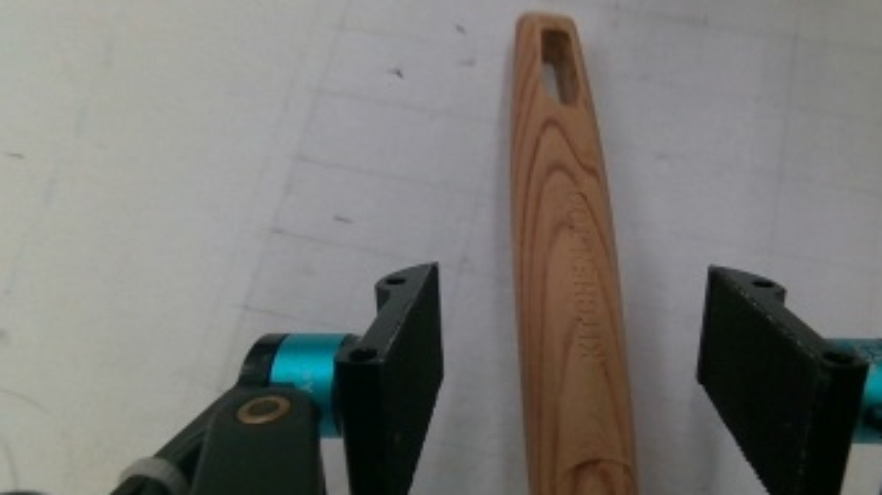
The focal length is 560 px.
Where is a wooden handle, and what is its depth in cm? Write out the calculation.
Position in the image: (570, 280)
Edges: (516, 294), (619, 285)
Size in the image = sqrt((619 - 516)^2 + (294 - 285)^2) = 103 px
Physical size ≈ 2.1 cm
Distance = focal length * physical size / size in the image = 560 * 2.1 / 103 = 11.4 cm
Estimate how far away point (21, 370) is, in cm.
12.8
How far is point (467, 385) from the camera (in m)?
0.125
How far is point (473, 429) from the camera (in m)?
0.123
